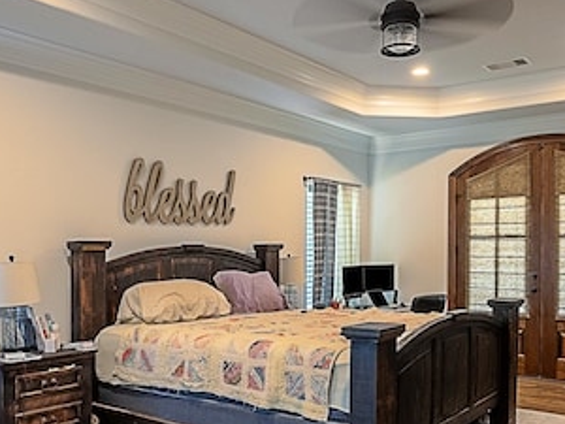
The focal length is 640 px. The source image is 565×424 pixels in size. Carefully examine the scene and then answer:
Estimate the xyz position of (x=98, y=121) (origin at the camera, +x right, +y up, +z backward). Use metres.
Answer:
(-1.30, 0.63, -4.63)

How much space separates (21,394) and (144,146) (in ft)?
6.99

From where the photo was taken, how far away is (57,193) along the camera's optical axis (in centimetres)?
433

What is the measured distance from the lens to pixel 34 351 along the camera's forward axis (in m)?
3.76

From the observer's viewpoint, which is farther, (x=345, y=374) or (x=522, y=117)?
(x=522, y=117)

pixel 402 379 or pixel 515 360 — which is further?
pixel 515 360

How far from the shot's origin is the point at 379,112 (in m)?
6.36

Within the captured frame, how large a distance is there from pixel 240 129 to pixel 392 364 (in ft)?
11.0

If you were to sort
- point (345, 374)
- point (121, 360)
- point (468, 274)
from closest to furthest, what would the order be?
point (345, 374)
point (121, 360)
point (468, 274)

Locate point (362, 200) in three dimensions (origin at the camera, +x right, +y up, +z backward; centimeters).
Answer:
(95, 12, -754)

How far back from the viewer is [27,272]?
3.67 metres

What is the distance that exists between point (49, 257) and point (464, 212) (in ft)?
14.6

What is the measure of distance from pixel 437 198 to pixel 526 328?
170 cm

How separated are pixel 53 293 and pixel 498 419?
10.4 ft

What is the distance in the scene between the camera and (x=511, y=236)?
662cm

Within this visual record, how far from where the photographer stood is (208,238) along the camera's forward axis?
5.47 meters

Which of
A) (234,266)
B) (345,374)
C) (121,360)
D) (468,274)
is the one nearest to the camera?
(345,374)

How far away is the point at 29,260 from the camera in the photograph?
413cm

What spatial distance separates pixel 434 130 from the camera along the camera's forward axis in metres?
7.08

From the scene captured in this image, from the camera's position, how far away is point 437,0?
4.01 meters

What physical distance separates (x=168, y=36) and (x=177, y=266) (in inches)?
69.0

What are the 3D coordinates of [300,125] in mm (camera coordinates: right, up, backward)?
(185, 861, -6510)

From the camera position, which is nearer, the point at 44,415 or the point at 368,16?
the point at 44,415
